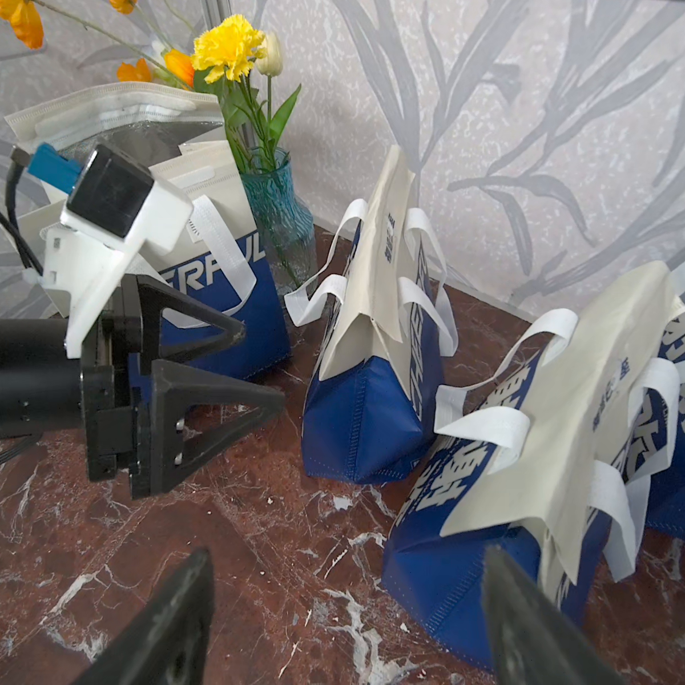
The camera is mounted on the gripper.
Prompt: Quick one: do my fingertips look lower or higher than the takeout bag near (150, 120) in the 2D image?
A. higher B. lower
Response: B. lower

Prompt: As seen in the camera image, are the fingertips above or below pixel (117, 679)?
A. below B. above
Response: B. above

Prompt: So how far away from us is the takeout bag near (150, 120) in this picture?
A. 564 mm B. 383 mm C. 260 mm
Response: B. 383 mm

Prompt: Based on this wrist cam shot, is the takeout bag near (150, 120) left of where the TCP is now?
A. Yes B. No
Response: A. Yes

